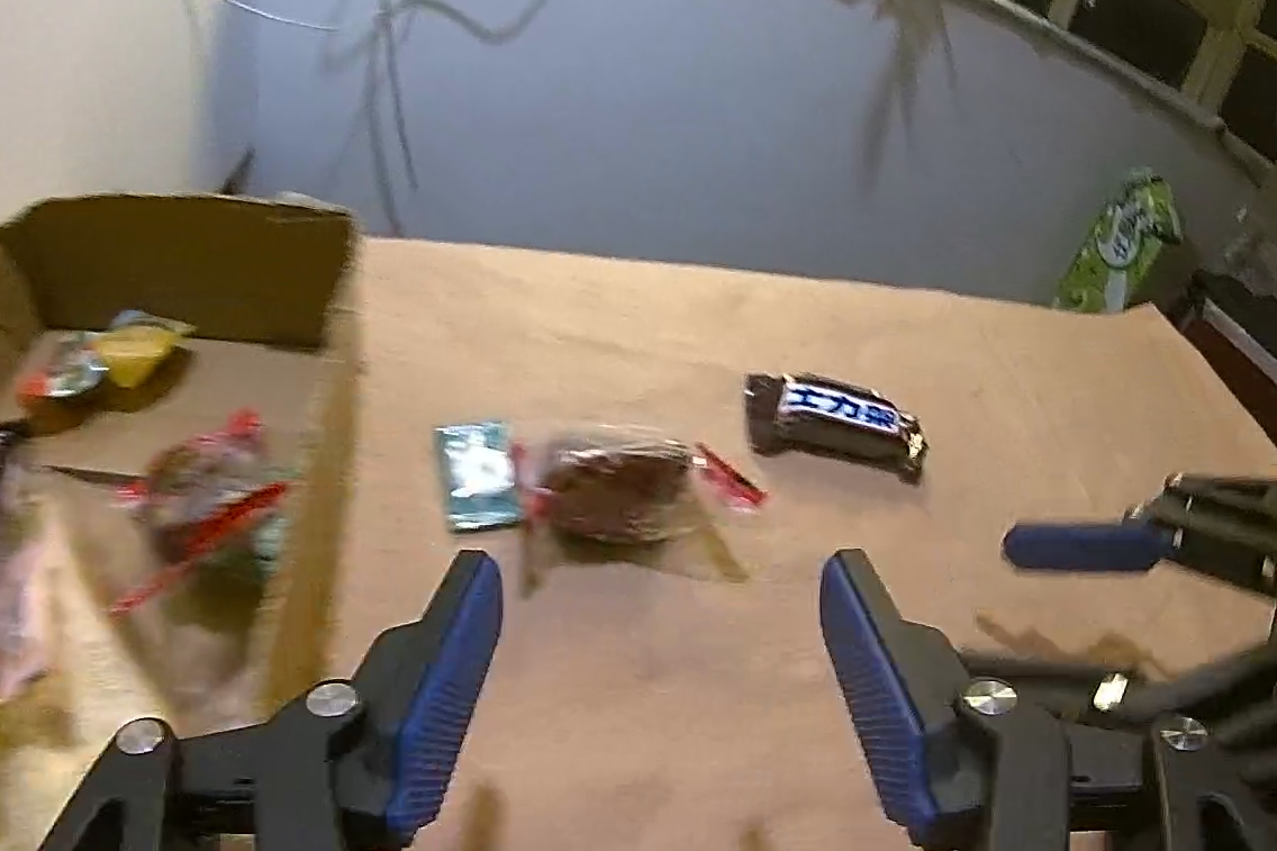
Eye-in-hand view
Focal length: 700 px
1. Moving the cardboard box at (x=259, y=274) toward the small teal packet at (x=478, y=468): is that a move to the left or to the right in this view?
right
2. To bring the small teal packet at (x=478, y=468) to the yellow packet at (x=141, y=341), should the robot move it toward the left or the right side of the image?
left
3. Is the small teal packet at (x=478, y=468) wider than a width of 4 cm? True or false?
false
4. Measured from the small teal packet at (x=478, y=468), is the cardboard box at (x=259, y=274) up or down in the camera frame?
up
